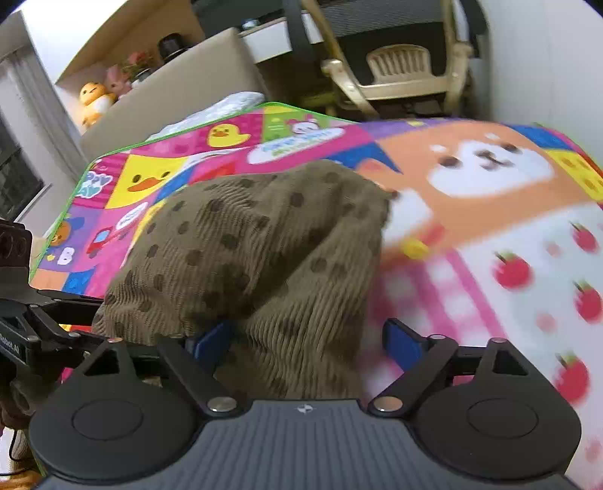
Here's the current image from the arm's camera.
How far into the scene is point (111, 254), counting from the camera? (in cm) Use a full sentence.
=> As far as I can tell, point (111, 254) is 38.3 cm from the camera.
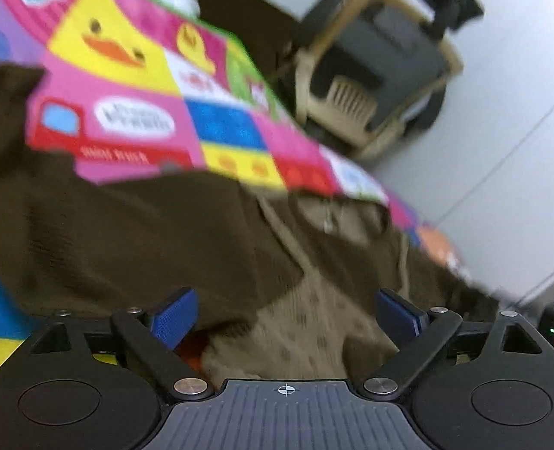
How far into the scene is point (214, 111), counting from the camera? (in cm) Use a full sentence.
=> As far as I can tell, point (214, 111) is 38.5 cm from the camera.
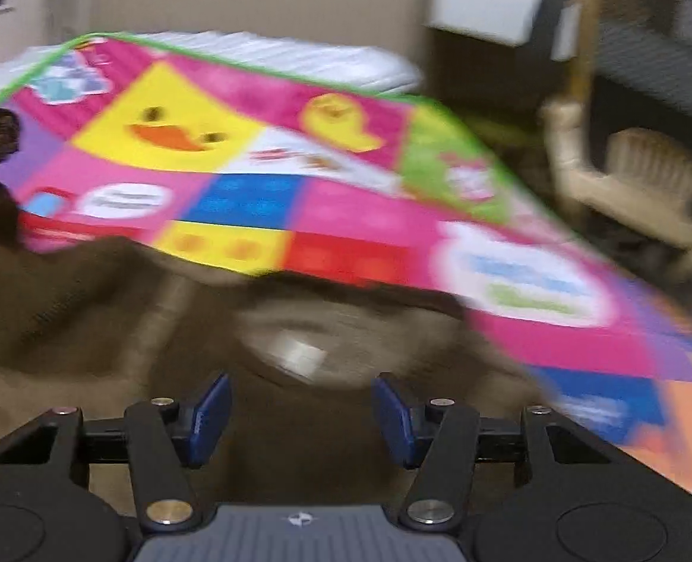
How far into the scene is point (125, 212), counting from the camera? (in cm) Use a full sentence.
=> As far as I can tell, point (125, 212) is 31.5 cm from the camera.
